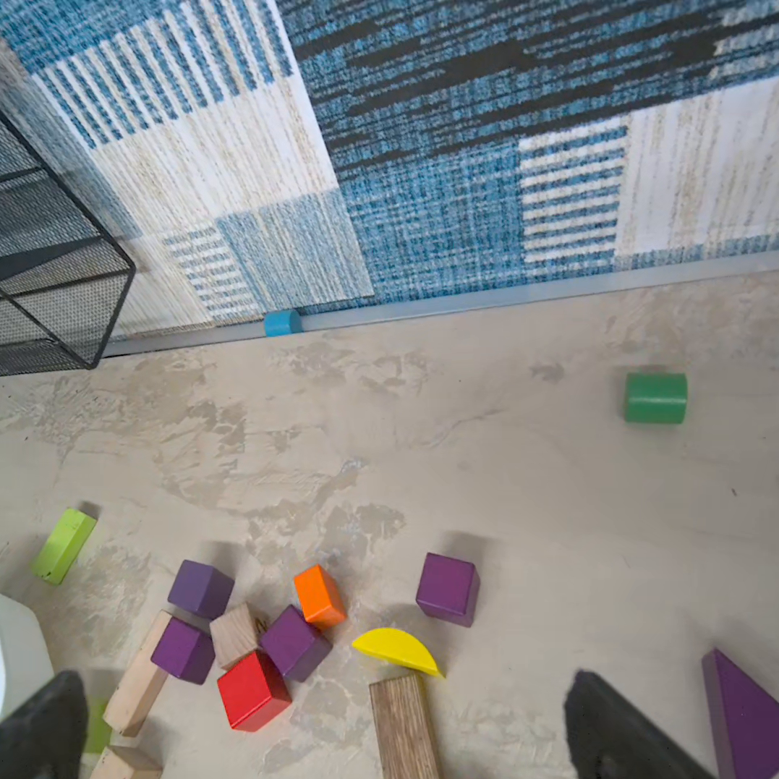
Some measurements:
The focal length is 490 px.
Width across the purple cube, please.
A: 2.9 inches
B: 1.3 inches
B
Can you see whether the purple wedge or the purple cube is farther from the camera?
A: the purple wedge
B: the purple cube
B
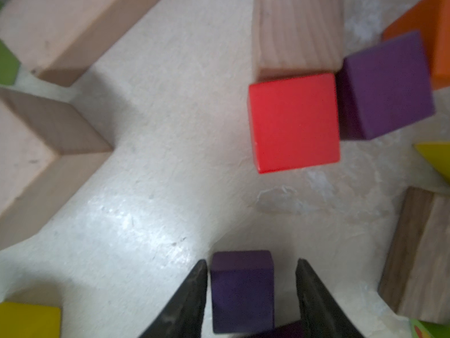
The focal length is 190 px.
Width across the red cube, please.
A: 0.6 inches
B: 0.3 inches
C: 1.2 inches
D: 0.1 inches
C
